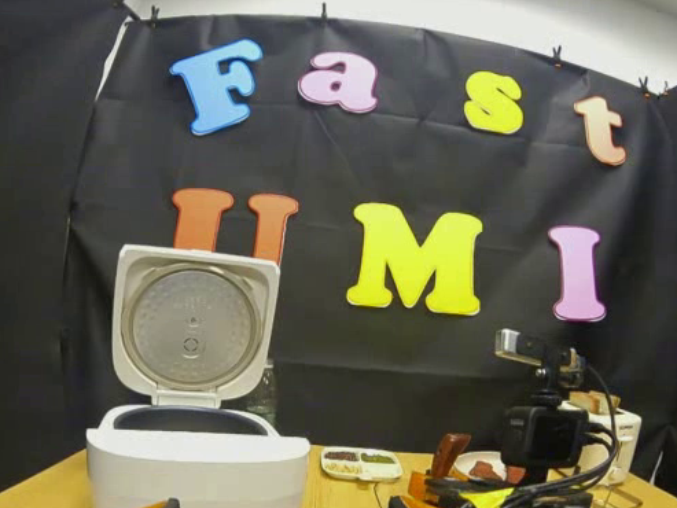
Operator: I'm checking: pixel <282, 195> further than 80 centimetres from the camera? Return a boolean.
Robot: true
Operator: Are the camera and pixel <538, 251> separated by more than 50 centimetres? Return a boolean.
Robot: true
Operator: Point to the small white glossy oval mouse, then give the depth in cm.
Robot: The camera can't see the small white glossy oval mouse from here.
